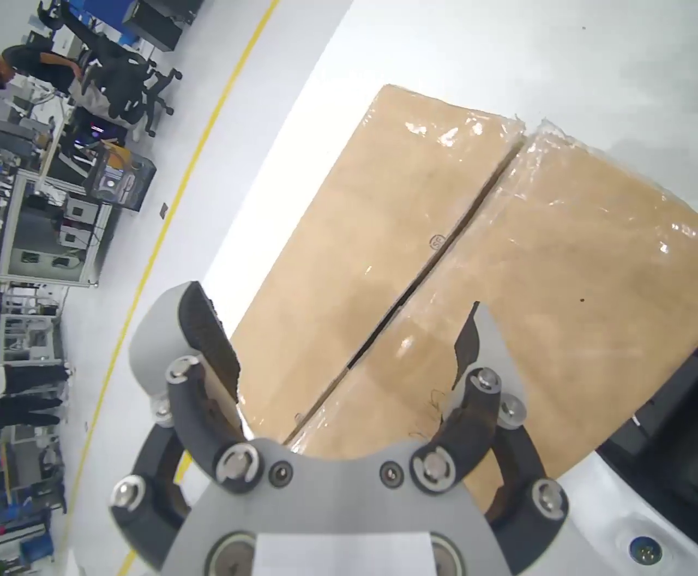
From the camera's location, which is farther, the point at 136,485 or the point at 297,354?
the point at 297,354

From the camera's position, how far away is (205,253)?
1.73m

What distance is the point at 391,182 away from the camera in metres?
0.19

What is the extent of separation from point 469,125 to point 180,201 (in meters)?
2.31

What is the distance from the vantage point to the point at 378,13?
41.2cm

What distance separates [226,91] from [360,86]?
1.97 meters

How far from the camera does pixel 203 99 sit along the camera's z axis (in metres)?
1.97

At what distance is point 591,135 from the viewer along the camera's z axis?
252 millimetres

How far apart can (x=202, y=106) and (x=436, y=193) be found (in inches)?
100.19

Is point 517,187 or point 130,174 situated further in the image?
point 130,174

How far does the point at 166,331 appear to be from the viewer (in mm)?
94

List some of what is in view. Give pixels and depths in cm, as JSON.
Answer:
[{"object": "brown cardboard box", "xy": [491, 228], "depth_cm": 15.2}]

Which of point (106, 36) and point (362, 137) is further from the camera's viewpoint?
point (106, 36)

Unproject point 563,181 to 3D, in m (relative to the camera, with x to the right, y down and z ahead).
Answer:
(0.122, -0.059, 0.136)

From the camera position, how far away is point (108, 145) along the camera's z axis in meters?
2.05

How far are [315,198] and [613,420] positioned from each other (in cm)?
23.6

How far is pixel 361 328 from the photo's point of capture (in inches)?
7.55

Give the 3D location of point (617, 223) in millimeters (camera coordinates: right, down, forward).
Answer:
(141, -33, 123)
